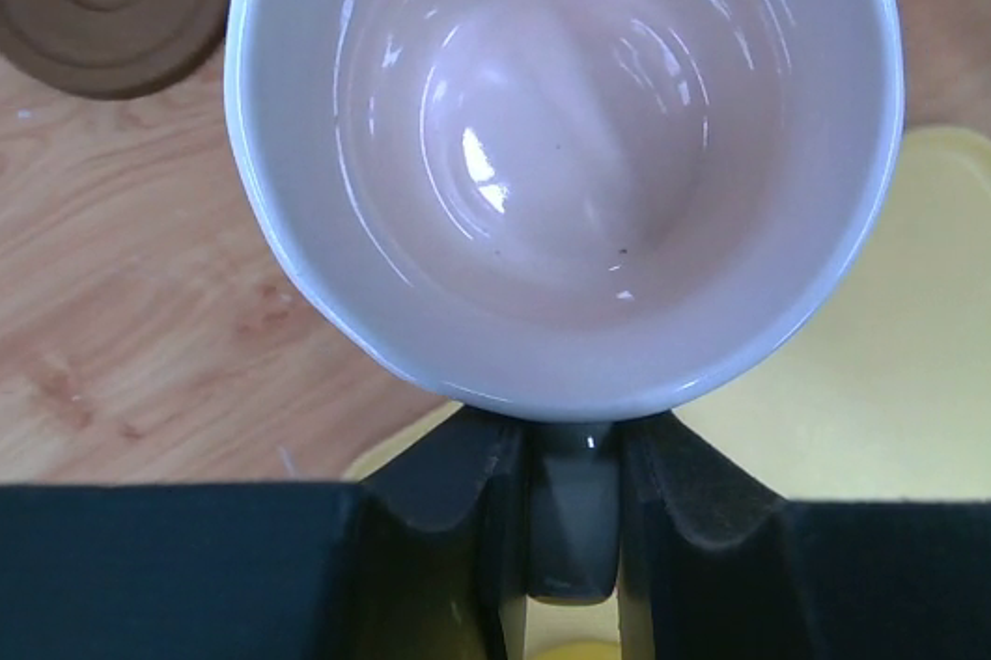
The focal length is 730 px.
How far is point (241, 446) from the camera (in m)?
0.287
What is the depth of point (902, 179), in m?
0.297
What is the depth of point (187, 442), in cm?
28.7
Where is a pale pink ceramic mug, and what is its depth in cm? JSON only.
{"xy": [564, 84], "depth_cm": 13.1}
